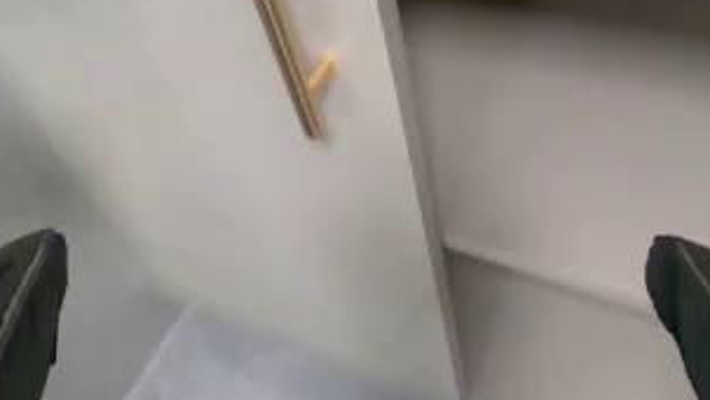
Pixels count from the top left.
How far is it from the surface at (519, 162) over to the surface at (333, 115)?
23cm
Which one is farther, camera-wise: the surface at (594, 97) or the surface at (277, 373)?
the surface at (277, 373)
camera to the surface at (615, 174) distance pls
58cm
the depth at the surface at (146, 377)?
100cm
